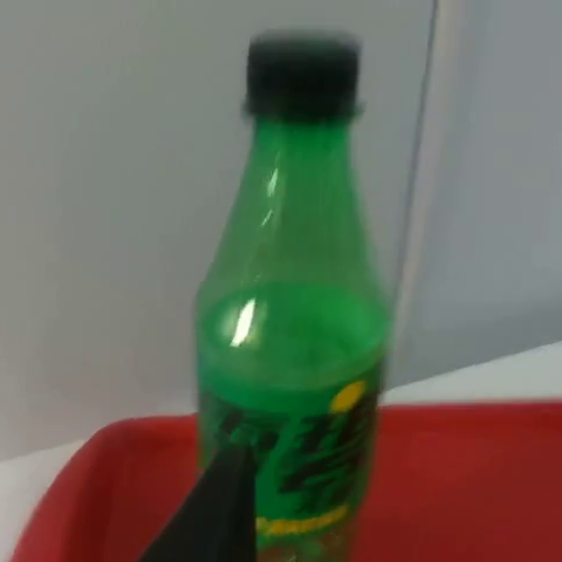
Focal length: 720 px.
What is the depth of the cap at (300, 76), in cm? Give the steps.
Actual span ≈ 2.7 cm
Edges: (247, 76), (357, 76)
Apparent span = 357 − 247 = 110 px
Distance = focal length × actual span ÷ apparent span = 720 × 2.7 ÷ 110 = 17.7 cm
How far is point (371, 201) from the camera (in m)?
0.406
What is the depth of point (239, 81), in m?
0.338
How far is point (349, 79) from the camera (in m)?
0.177
